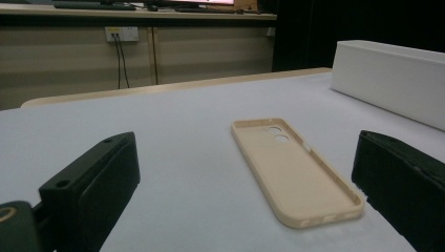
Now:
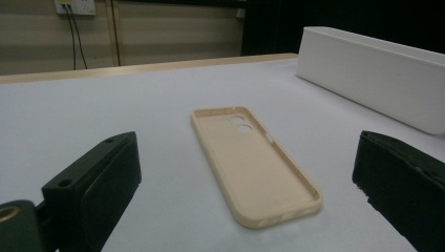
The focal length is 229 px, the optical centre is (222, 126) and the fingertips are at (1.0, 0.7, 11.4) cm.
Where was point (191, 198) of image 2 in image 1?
[235, 200]
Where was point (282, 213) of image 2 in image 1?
[324, 215]
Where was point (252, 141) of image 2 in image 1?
[290, 150]
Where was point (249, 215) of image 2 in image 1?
[291, 215]
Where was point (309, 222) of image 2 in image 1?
[351, 225]
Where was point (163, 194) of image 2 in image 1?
[207, 196]
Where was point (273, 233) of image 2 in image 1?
[315, 234]
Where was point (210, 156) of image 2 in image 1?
[251, 162]
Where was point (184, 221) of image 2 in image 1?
[228, 219]
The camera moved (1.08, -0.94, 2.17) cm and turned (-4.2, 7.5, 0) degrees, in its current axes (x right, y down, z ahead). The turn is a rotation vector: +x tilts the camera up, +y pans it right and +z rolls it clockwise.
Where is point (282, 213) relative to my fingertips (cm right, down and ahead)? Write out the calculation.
Same point in image 1: (324, 215)
Lens distortion: small
Corrected for the turn = (324, 215) rotated by (4.2, -7.5, 0) degrees = (288, 193)
Parallax in y = 193 - 213 = -20 px
Pixels from centre = 193 - 126 = 67 px
Depth = (focal length * move down - pixels from centre * move ahead) / parallax = (229 * (-0.94) - 67 * 2.17) / (-20) = (-215.26 - 145.39) / (-20) = -360.65 / (-20) = 18.0 cm
Right of the camera = (x - centre x) * depth / focal length = (282 - 222) * 18.0 / 229 = 4.7 cm
Down from the camera = (y - centre y) * depth / focal length = (213 - 126) * 18.0 / 229 = 6.8 cm
Offset = (right, down, depth) - fingertips = (4.7, 6.8, 18.0) - (1.0, 0.7, 11.4) = (3.7, 6.1, 6.6) cm
Between the fingers? no
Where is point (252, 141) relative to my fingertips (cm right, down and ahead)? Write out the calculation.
Same point in image 1: (290, 150)
Lens distortion: small
Corrected for the turn = (290, 150) rotated by (4.2, -7.5, 0) degrees = (258, 133)
Parallax in y = 133 - 141 = -8 px, too small to triangulate
Depth by eye ≈ 26.7 cm
Right of the camera = (x - centre x) * depth / focal length = (252 - 222) * 26.7 / 229 = 3.5 cm
Down from the camera = (y - centre y) * depth / focal length = (141 - 126) * 26.7 / 229 = 1.7 cm
Offset = (right, down, depth) - fingertips = (3.5, 1.7, 26.7) - (1.0, 0.7, 11.4) = (2.5, 1.0, 15.3) cm
Between the fingers? no
